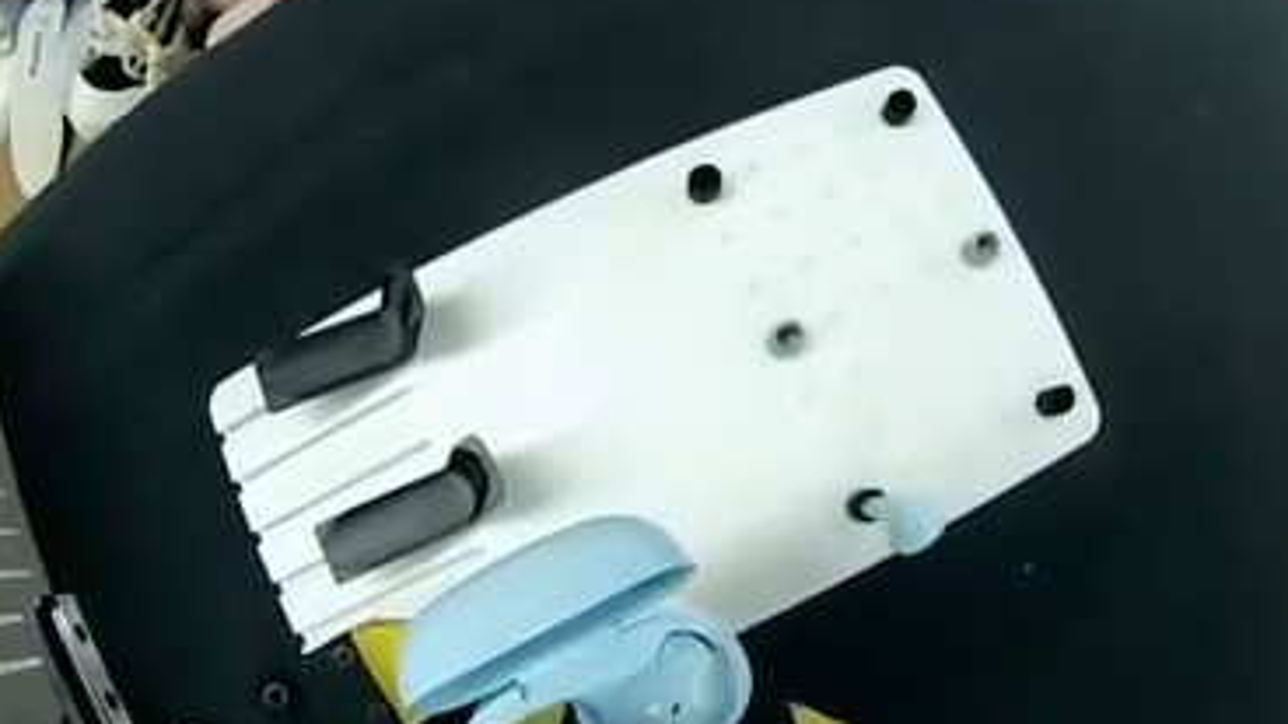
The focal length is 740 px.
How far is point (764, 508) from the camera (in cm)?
23.9
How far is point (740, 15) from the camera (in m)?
0.26
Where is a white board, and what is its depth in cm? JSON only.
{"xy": [600, 341], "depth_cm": 24.2}
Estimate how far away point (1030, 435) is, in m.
0.24
